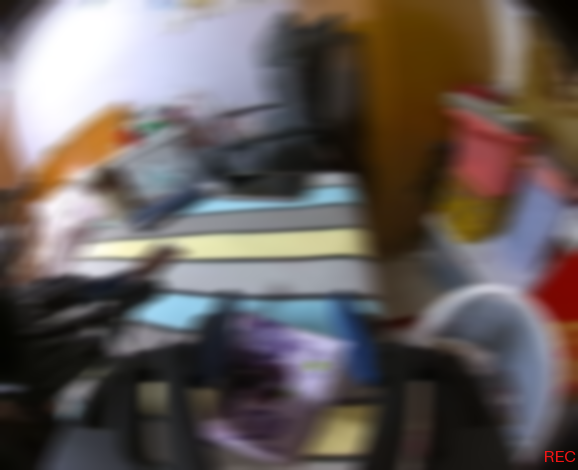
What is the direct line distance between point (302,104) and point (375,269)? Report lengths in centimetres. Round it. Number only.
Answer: 63
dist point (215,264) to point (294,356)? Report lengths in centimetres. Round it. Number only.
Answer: 20
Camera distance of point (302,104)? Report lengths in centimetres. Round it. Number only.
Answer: 41
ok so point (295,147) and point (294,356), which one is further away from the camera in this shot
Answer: point (295,147)
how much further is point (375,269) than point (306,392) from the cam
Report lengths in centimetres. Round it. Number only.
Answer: 72
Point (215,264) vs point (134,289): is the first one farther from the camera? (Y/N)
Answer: Y.
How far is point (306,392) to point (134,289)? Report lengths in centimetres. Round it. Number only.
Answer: 12
